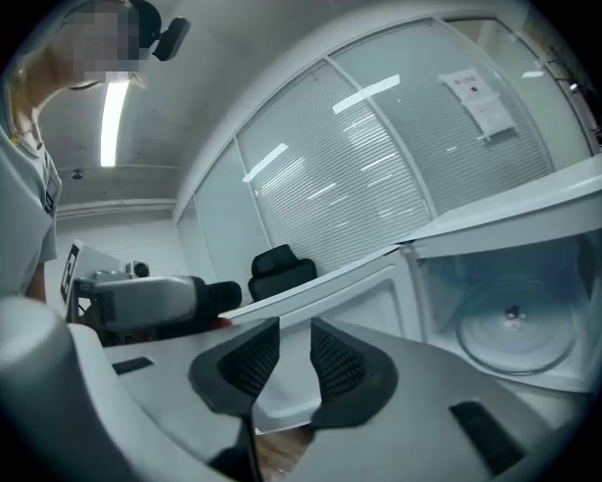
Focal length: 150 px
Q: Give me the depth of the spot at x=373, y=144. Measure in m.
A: 0.70 meters
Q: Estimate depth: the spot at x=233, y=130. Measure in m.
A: 1.22 meters
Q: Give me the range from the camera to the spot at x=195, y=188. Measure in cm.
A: 168 centimeters
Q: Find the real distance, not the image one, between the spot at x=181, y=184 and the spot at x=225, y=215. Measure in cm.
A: 147 centimeters
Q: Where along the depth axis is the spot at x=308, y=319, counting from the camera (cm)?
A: 18 centimeters
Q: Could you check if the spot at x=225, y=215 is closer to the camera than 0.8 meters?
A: nope
